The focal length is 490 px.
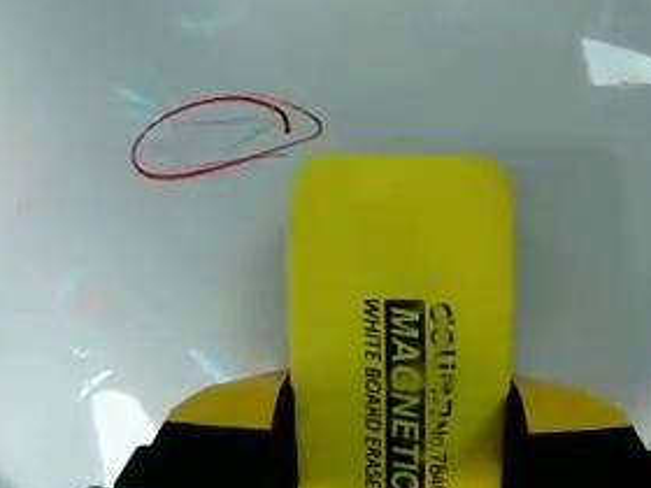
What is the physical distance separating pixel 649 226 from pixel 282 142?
4.37 inches

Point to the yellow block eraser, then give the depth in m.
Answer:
[401, 298], 0.092 m

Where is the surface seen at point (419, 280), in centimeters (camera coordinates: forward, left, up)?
(9.1, -1.8, -0.7)

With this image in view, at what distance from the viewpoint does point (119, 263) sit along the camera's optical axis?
0.139m

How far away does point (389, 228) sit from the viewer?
3.64 inches

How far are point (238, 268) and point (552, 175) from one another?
3.62 inches

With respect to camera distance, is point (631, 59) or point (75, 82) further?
point (75, 82)

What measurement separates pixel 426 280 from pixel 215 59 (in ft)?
0.326

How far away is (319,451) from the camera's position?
9.4 cm

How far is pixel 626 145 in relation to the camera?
12.5 cm

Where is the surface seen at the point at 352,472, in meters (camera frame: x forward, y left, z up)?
(0.093, -0.004, -0.047)

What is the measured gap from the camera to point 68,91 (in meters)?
0.150

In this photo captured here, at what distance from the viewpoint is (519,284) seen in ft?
0.409

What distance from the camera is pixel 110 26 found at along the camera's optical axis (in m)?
0.152

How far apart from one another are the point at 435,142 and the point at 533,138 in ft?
0.095

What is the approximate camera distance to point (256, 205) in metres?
0.136
